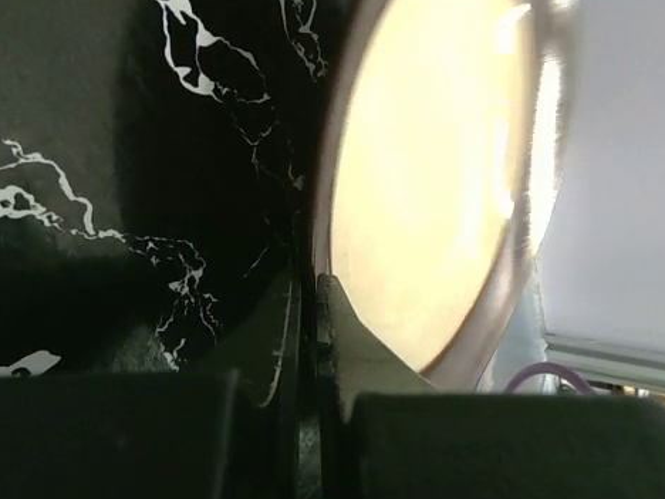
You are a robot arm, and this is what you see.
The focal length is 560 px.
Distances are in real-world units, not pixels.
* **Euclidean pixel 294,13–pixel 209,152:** 6.0 cm
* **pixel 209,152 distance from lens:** 14.6 cm
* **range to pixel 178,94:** 13.4 cm
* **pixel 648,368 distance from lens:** 56.7 cm
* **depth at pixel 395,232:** 21.2 cm
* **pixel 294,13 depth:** 17.2 cm
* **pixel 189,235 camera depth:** 14.3 cm
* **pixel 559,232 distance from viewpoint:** 49.4 cm
